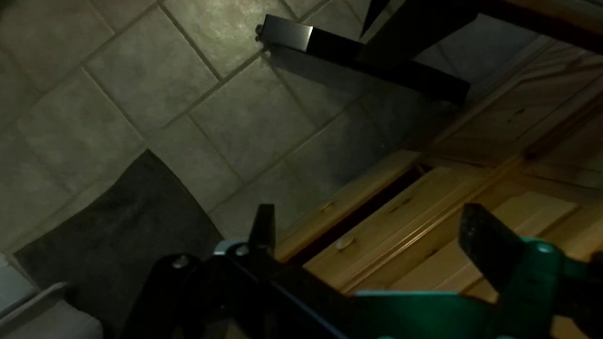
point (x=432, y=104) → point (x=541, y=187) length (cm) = 66.4
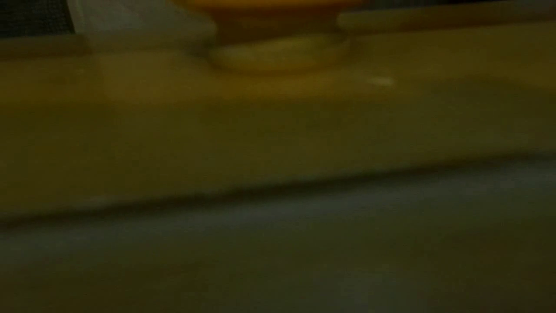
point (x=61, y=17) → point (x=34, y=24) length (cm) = 5.3
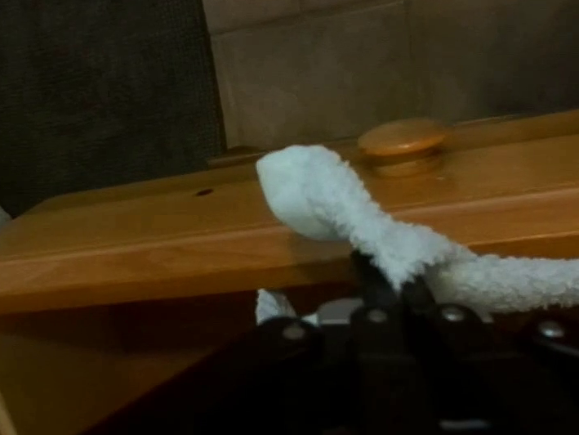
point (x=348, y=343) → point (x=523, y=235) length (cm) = 11.9
